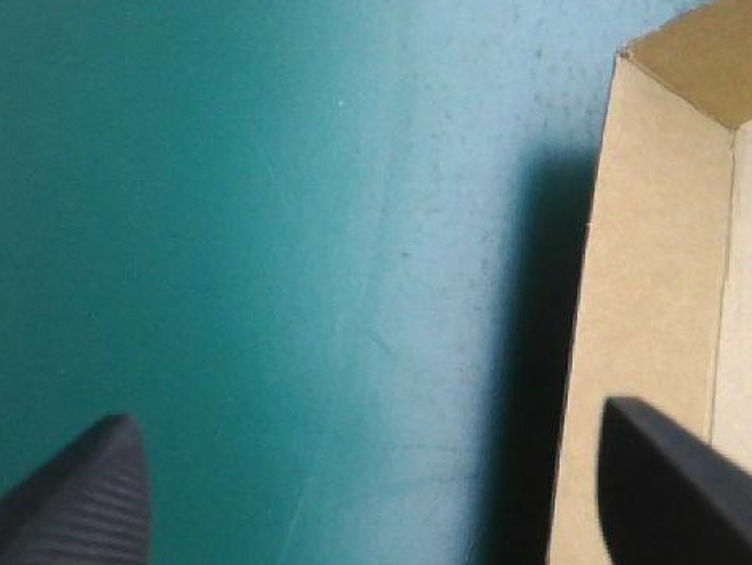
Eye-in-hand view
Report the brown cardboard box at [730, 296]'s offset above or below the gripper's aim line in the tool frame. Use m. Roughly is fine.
0.07 down
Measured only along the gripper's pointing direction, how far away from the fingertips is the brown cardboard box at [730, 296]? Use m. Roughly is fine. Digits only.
0.22
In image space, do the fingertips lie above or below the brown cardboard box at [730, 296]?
below
